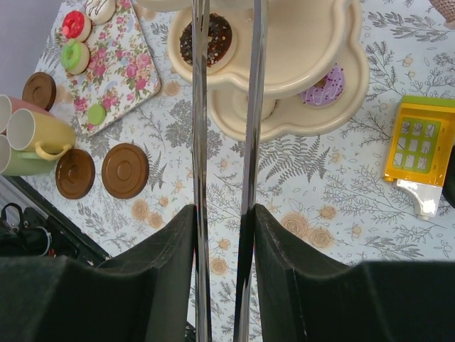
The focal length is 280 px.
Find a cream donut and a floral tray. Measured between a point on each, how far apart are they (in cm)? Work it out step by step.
Cream donut: pixel (100, 11), depth ≈ 57.5 cm
Floral tray: pixel (121, 78), depth ≈ 57.7 cm
Offset across the image ≈ 14.8 cm
Depth offset = 57.7 - 57.5 = 0.2 cm
Straight-line distance = √(offset across the image² + depth offset²) = √(14.8² + 0.2²) = 14.8 cm
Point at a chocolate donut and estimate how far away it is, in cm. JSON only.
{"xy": [220, 31], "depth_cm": 31.5}
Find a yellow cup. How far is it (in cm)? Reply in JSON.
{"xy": [40, 133], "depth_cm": 52.9}
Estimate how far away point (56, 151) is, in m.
0.581
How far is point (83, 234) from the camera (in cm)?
58.8
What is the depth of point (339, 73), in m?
0.384
